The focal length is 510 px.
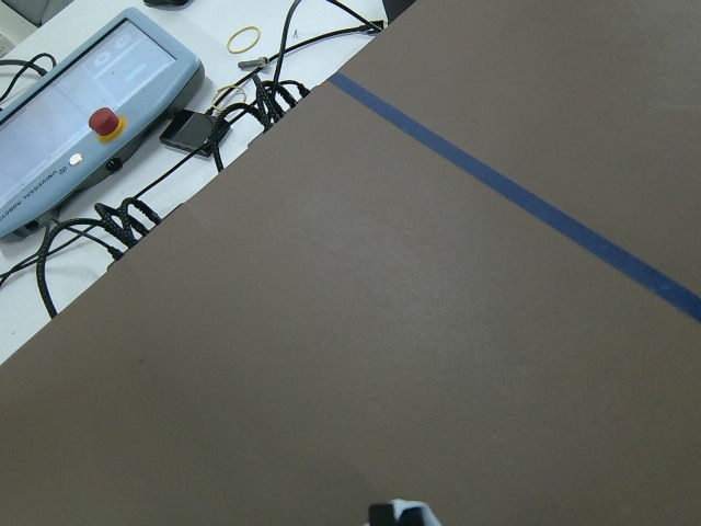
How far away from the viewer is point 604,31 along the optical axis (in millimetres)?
307

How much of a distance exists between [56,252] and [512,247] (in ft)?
1.569

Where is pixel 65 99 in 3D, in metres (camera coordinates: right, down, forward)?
(-0.352, -0.199, 0.621)

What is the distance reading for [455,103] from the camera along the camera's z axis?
1.039 ft

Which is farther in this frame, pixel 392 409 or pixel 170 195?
pixel 170 195

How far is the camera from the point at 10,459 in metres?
0.290

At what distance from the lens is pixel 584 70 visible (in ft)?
0.975

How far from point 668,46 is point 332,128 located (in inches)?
8.00

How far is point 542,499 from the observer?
199 mm

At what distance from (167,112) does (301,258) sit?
36.6 cm

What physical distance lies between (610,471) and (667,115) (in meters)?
0.185

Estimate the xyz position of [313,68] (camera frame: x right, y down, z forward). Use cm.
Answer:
(-4.1, -21.0, 55.1)

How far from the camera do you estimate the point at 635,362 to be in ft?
0.699

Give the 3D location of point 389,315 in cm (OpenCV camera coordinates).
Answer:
(1.9, 2.8, 26.0)

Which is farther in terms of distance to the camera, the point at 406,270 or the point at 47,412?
the point at 47,412

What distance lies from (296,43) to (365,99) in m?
0.285

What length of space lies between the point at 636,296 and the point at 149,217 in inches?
14.42

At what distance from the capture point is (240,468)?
245mm

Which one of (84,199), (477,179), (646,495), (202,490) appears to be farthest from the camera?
(84,199)

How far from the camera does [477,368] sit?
232 mm

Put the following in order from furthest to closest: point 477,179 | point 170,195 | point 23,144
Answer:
point 23,144 > point 170,195 > point 477,179

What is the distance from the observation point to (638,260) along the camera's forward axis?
0.766ft
